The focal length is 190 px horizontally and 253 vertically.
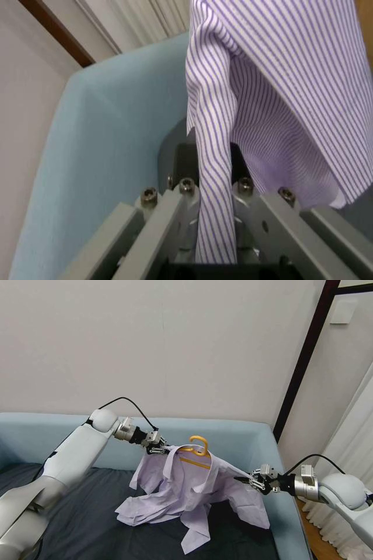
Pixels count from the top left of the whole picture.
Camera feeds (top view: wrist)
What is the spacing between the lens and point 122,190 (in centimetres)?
57.0

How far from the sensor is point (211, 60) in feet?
0.375

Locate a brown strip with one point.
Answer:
[55,30]
